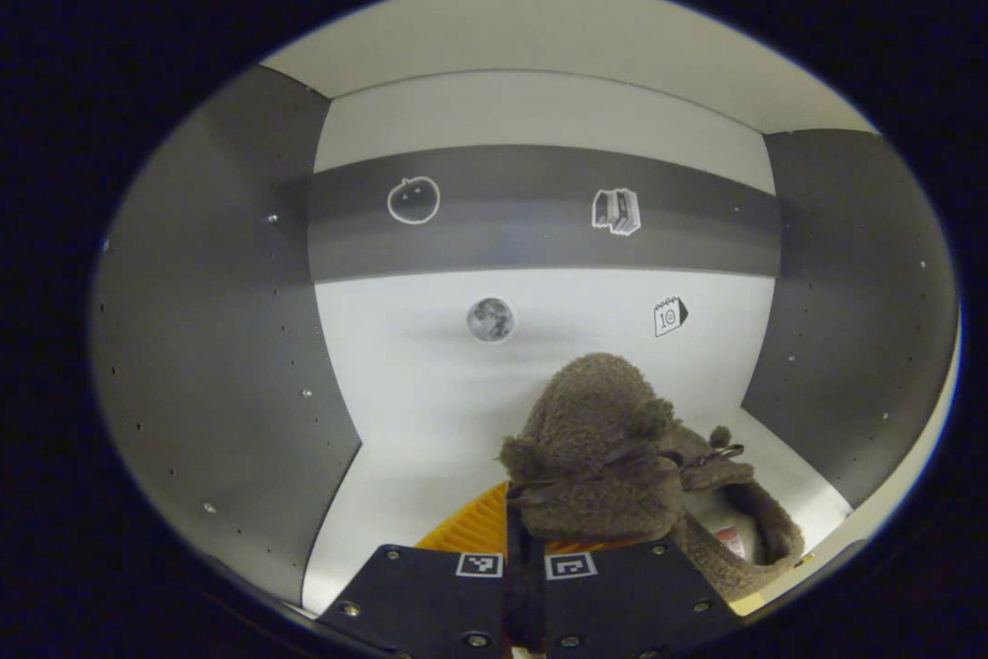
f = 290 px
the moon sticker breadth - 3.9 cm
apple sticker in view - Yes
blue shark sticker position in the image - Blue shark sticker not found
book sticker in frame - Yes
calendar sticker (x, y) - (669,316)
